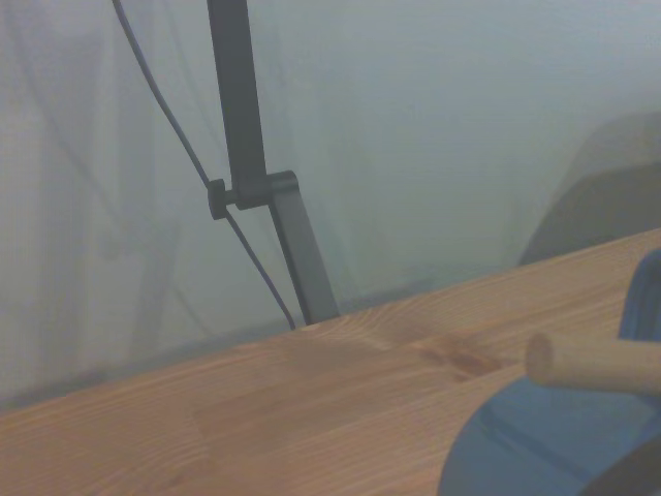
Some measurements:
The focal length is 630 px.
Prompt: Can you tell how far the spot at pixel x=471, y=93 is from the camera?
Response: 30.7 in

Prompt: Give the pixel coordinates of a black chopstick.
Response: not in this picture

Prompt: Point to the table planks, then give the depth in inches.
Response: x=258, y=412, 15.1 in

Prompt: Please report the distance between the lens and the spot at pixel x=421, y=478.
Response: 13.7 in

